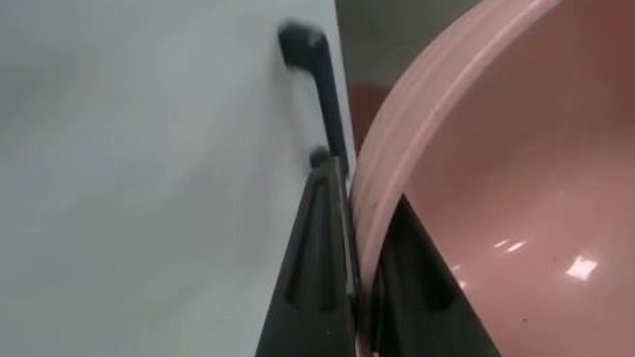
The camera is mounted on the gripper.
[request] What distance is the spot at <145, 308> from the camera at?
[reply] 211 millimeters.
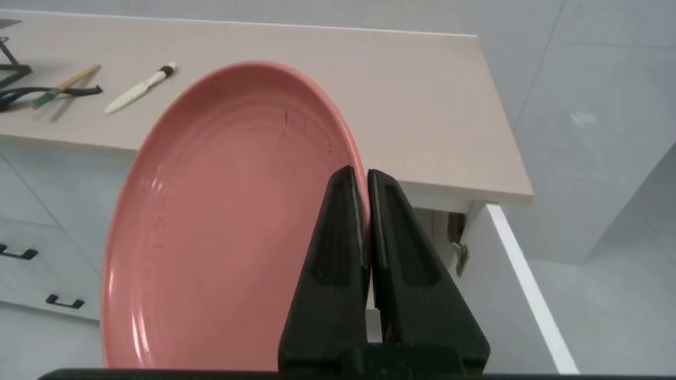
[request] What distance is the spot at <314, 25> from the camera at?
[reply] 888 millimeters.
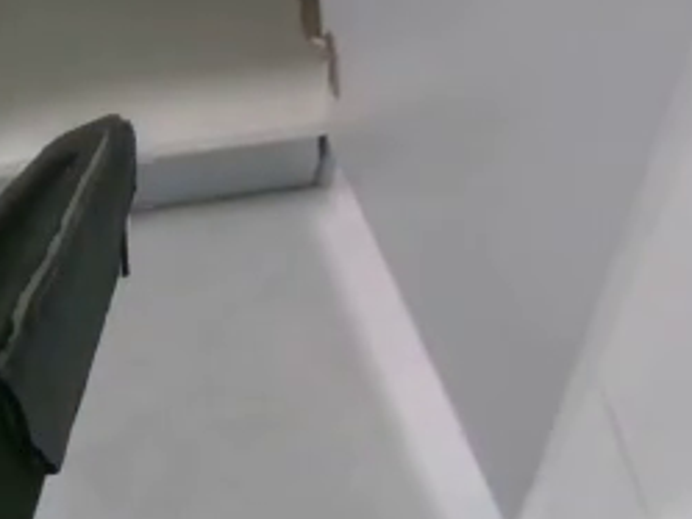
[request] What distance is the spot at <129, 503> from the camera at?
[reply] 729 millimeters.
